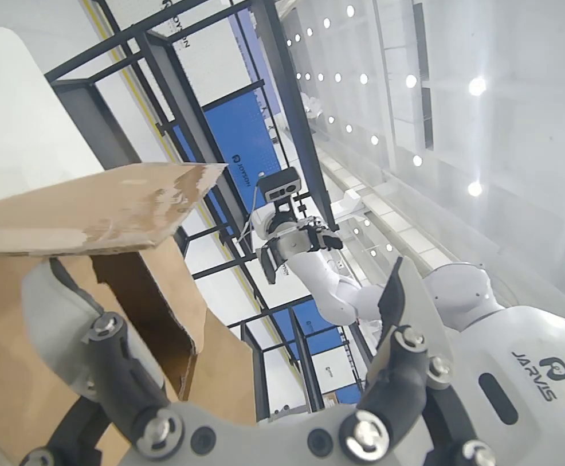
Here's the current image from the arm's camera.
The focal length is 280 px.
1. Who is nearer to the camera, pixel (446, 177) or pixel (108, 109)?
Pixel (108, 109).
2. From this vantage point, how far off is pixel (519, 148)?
146.8 inches.
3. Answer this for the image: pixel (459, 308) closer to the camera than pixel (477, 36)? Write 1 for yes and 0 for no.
1
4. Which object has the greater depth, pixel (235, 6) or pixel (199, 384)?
Pixel (235, 6).
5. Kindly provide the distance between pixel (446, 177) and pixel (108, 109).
209.3 inches.
